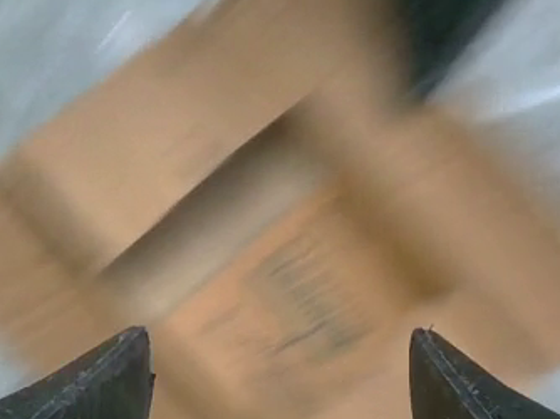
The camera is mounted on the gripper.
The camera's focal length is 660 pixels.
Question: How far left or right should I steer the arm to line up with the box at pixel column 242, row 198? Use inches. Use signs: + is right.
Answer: -0.8

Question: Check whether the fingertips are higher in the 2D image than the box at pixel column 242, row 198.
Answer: no

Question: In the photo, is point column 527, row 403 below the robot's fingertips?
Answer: yes

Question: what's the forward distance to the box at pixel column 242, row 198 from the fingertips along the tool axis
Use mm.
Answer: 115

